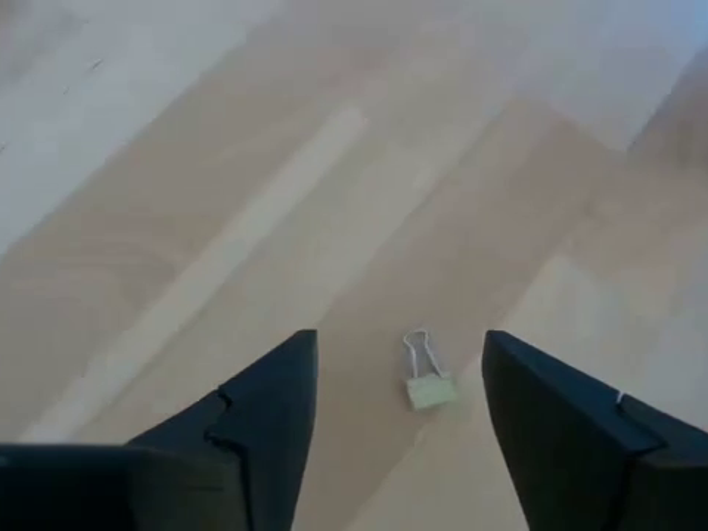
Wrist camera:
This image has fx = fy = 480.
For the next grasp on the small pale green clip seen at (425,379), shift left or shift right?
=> Right
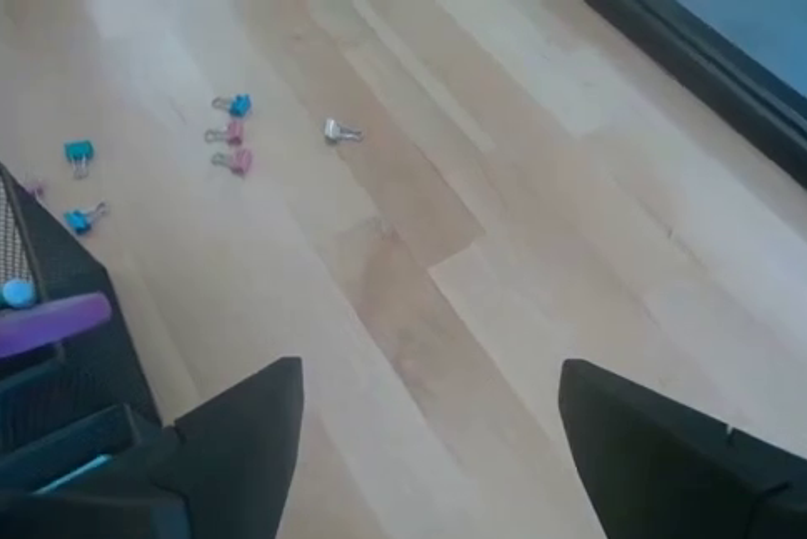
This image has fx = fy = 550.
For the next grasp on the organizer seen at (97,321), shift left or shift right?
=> Left
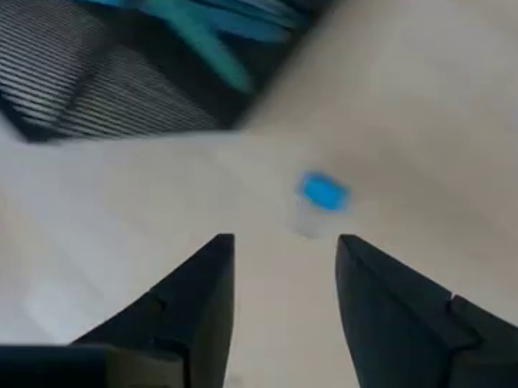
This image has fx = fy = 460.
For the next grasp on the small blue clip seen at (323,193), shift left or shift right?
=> Right
